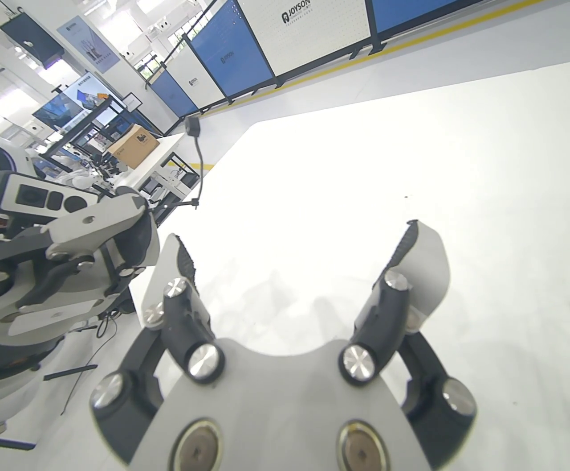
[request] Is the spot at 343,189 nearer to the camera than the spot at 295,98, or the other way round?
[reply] the spot at 343,189
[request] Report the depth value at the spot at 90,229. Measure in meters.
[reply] 0.12 m
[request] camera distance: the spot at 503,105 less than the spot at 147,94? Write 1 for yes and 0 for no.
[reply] 1
